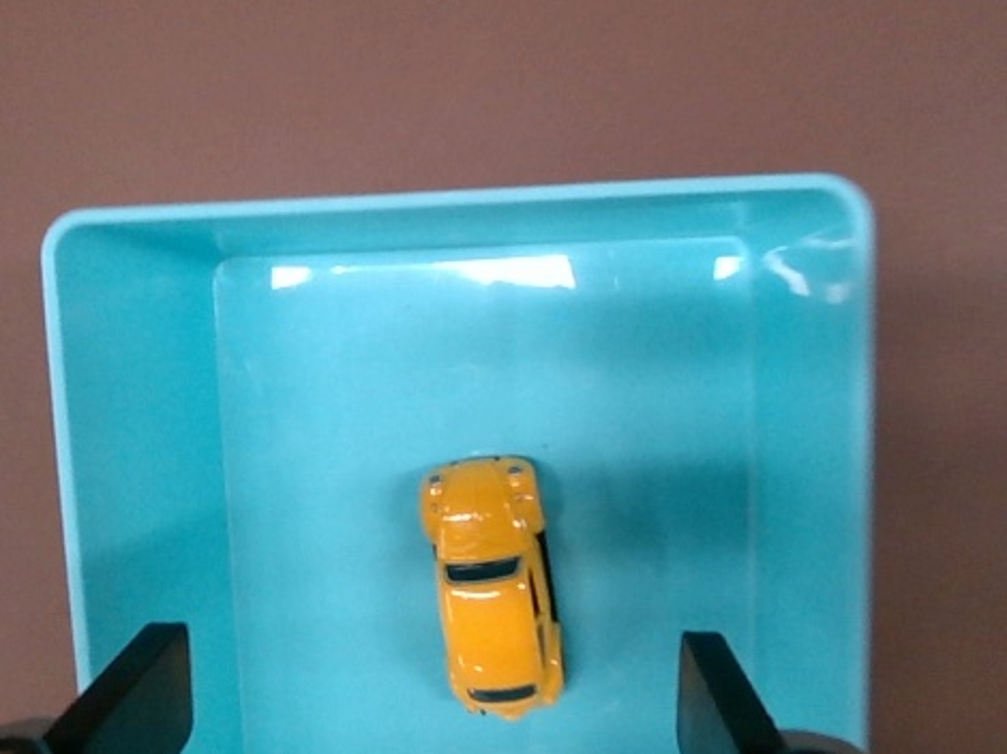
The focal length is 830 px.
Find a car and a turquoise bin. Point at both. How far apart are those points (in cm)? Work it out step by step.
Car: pixel (478, 504), depth: about 32.1 cm
Turquoise bin: pixel (264, 365), depth: about 34.9 cm
Difference across the image: about 10.5 cm
Depth difference = 34.9 - 32.1 = 2.8 cm
Total distance = sqrt(difference across the image^2 + depth difference^2) = sqrt(10.5^2 + 2.8^2) = 10.9 cm
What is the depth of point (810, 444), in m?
0.293
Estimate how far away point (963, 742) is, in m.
0.340
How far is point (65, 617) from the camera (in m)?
0.367
